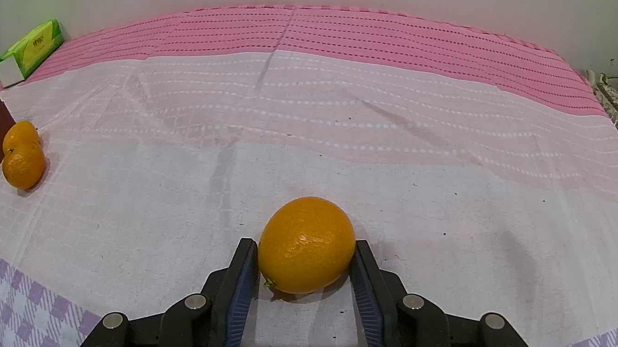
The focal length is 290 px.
1. Please tell me the depth of the orange @ (x=308, y=241) as seen from the camera. No need to be exact.
10 cm
2. Quick one: is the orange @ (x=308, y=241) under 7 cm wide?
yep
